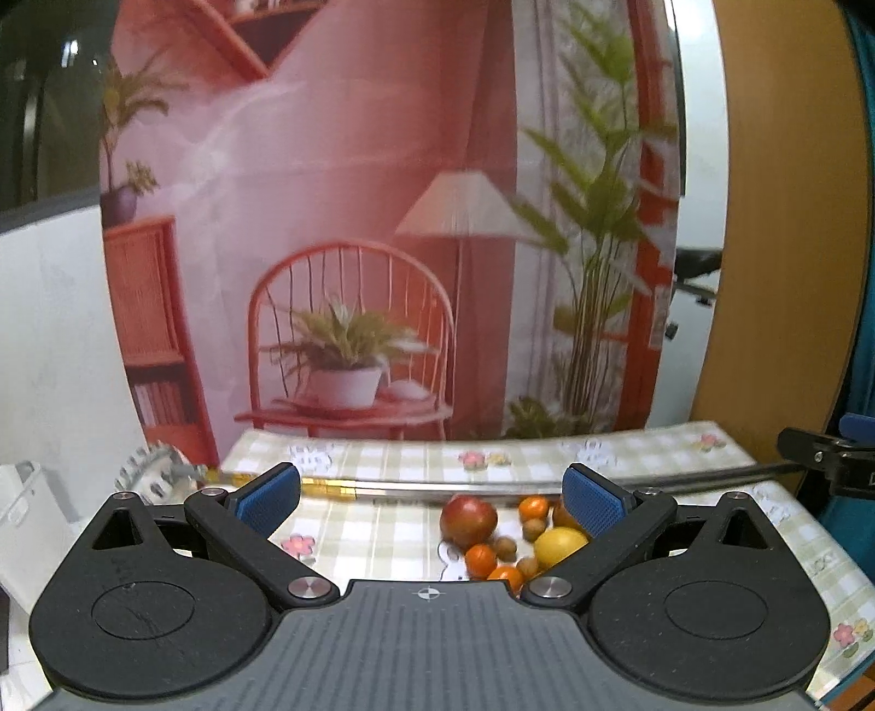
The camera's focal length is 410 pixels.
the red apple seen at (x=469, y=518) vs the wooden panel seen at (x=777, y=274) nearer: The red apple.
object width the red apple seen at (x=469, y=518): 65 millimeters.
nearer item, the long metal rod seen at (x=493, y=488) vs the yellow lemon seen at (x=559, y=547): The yellow lemon.
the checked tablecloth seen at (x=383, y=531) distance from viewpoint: 479 millimeters.
